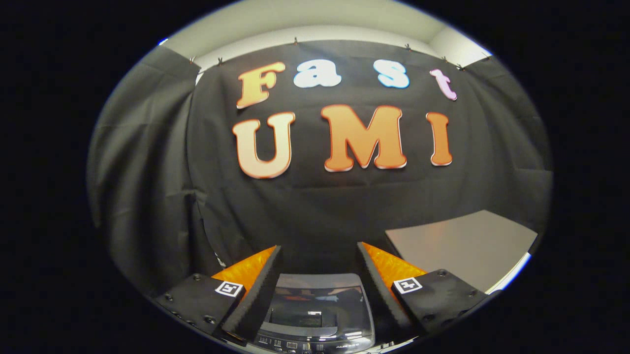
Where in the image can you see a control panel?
(315, 341)

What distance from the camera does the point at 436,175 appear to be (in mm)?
660

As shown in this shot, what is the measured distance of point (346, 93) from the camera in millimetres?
664

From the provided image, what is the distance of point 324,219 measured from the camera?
2.357ft

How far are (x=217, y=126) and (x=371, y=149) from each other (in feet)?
2.653

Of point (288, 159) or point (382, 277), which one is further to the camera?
point (288, 159)

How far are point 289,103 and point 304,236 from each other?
749 mm

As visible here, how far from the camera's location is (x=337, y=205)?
0.704 metres

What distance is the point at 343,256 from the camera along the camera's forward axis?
733 mm

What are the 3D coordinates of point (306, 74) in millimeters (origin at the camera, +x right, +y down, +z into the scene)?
(-67, -676, 679)

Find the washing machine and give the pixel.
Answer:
(315, 314)

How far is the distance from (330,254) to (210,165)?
828 millimetres

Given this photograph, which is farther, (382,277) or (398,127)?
(398,127)

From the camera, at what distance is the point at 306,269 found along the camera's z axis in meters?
0.762

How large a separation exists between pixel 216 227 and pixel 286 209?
44.0 cm

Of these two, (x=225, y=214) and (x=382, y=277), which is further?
(x=225, y=214)

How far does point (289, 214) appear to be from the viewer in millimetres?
729

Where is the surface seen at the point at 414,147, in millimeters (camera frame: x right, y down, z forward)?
(450, -197, 654)

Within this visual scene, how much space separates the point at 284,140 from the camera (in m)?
0.687
